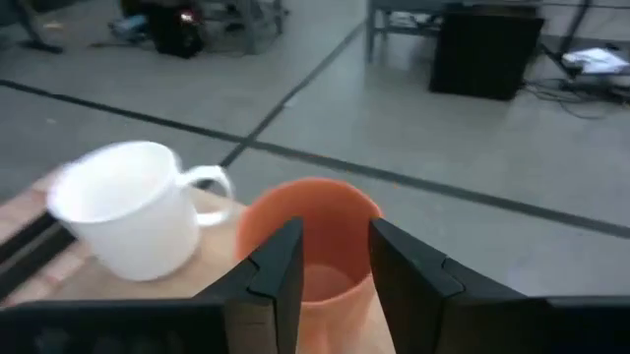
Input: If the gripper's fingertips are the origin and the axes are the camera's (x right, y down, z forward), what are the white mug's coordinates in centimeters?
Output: (-15.2, -0.3, 12.1)
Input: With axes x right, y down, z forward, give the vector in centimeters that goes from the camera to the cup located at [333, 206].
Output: (1.3, 1.9, 20.4)
